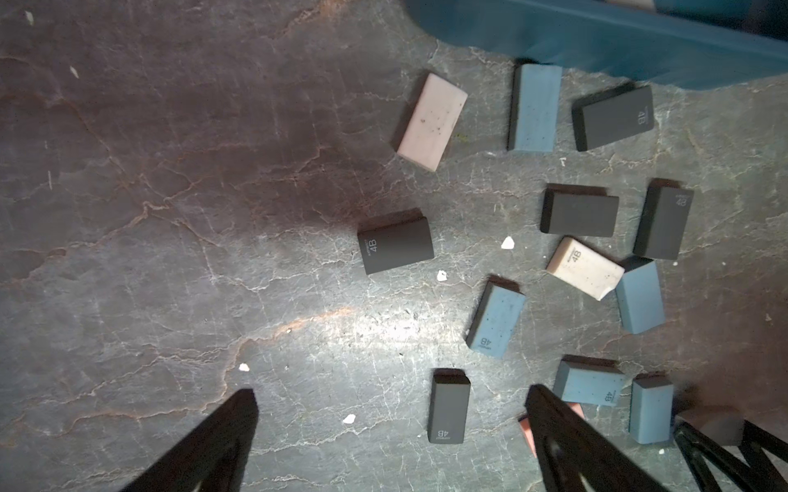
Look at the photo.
Estimate how far the blue eraser @ [537, 79] sits to the left or right of the gripper tips. 0.08m right
What lateral correction lines the TCP up with the white eraser @ [441, 99]? 0.03m right
Relative to the claw's center line in the wrist camera, how far up or down is the dark eraser @ [398, 244]? 0.01m up
Teleop question: on the wrist feed, do I drive up or down to aim at the blue eraser @ [537, 79]? Up
How far must the end effector move forward until its tips are level with the blue eraser @ [537, 79]? Approx. 0.12m
